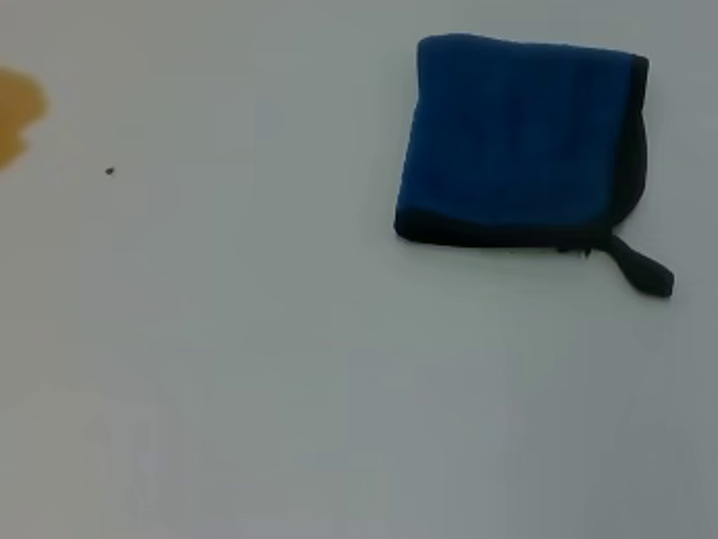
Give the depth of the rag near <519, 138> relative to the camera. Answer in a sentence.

I'd estimate 0.571 meters.

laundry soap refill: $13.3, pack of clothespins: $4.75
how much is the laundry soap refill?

$13.3

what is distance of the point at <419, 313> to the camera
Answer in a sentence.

The camera is 0.544 meters from the point at <419, 313>.

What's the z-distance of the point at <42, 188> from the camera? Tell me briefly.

About 0.594 meters from the camera.

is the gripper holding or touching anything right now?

nothing that i can see

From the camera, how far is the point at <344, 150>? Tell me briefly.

Roughly 0.594 meters.

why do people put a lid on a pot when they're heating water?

the lid traps heat and steam, so the water boils faster and uses less energy.

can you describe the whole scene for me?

a folded blue cloth with black edging and a small black loop at one corner lies on a plain pale surface. there's a tiny dark speck off to the left, and a blurry yellow-orange shape pokes in at the left edge. the rest of the surface is empty.

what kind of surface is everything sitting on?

it's a plain, smooth surface that looks white or light grey.

